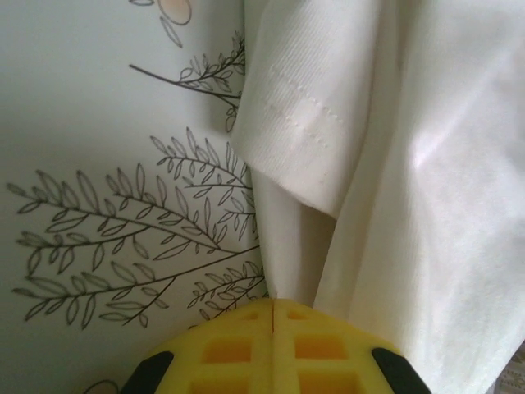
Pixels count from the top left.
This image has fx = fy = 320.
Operator: is it lined up with the white cloth seen at (387,121) within 4 centimeters or not
(A) Yes
(B) No
Robot: (B) No
Operator: What is the projected distance from the fingertips to the white cloth seen at (387,121) along the approach direction?
(A) 3.7 centimeters
(B) 2.1 centimeters
Robot: (A) 3.7 centimeters
